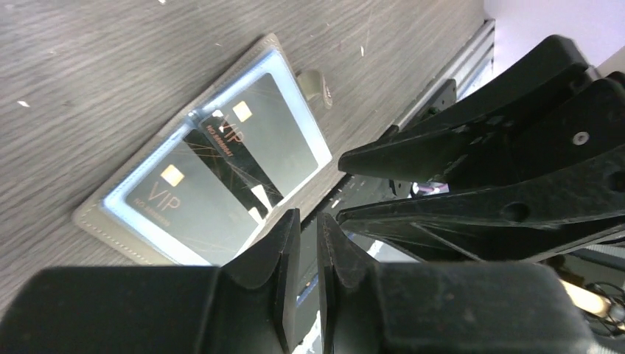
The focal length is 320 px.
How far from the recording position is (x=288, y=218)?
128 mm

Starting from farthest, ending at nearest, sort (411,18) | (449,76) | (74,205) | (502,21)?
(502,21)
(449,76)
(411,18)
(74,205)

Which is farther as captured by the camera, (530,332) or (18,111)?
(18,111)

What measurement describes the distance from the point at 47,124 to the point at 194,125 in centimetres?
6.5

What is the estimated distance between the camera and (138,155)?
167mm

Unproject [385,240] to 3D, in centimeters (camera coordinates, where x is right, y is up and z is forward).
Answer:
(3.9, -3.3, 17.0)

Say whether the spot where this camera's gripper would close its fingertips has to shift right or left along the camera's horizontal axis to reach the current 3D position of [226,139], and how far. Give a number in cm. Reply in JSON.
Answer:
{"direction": "left", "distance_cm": 5.0}

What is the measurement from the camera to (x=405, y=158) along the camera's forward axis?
180mm

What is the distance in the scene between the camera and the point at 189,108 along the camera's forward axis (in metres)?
0.182

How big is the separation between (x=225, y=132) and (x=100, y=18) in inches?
3.17

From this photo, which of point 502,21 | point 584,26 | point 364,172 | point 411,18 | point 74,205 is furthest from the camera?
point 502,21

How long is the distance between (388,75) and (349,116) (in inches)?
3.04

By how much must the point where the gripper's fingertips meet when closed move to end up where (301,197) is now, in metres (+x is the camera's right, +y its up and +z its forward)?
(-0.006, 0.002, 0.128)

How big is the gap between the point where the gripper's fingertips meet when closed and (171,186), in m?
0.082

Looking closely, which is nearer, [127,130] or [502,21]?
[127,130]

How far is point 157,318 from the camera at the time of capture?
0.030m

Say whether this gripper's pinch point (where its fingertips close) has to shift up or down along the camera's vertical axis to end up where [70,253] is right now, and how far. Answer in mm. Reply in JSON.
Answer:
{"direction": "down", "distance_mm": 19}

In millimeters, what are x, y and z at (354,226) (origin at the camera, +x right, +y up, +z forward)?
(22, -25, 163)

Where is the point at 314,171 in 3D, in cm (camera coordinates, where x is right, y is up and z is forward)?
(0.2, 0.5, 26.1)

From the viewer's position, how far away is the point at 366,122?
1.081 feet

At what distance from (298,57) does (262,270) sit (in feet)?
0.651

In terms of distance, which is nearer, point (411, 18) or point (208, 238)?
point (208, 238)

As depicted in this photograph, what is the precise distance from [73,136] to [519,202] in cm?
19.7

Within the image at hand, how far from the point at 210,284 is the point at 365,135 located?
0.309 metres

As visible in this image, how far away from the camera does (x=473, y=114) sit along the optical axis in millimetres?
158

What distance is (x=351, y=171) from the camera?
19.3cm

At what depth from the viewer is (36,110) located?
135 millimetres
